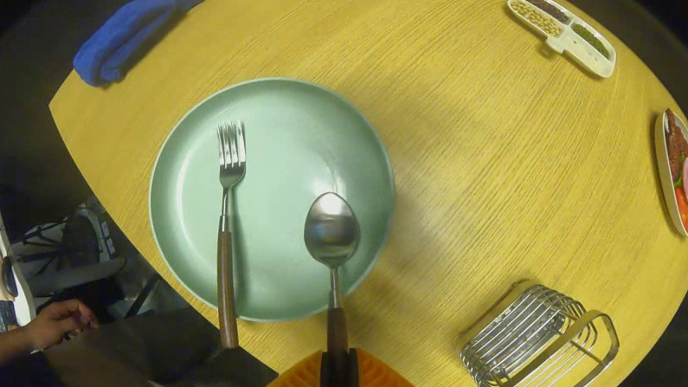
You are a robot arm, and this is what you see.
> Report the depth value at the fork at 227,224.
approx. 213 mm
> Tell me which of the spoon at 332,241 and the pale green plate at 291,138 sits nearer to the lens.
the spoon
> How far into the scene is the spot at 446,333, counting from the camera?
approx. 206 mm
